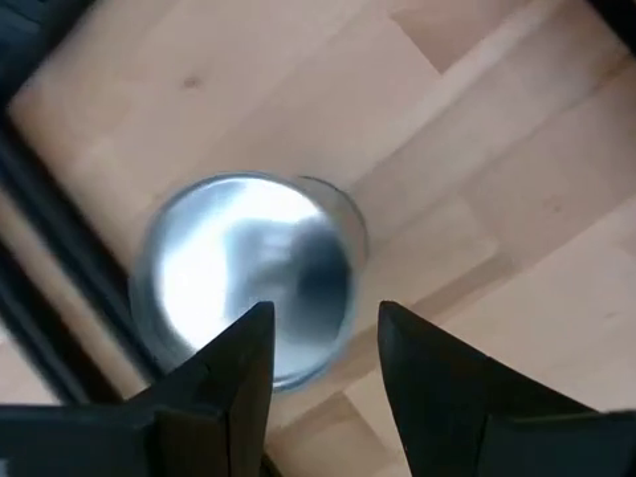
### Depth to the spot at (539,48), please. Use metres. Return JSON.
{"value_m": 0.196}

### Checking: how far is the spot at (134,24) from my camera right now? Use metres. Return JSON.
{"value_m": 0.221}

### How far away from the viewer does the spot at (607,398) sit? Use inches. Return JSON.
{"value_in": 8.1}

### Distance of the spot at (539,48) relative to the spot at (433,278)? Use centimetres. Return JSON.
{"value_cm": 11.2}

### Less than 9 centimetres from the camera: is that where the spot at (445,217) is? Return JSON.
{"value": false}

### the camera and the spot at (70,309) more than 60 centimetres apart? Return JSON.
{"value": false}

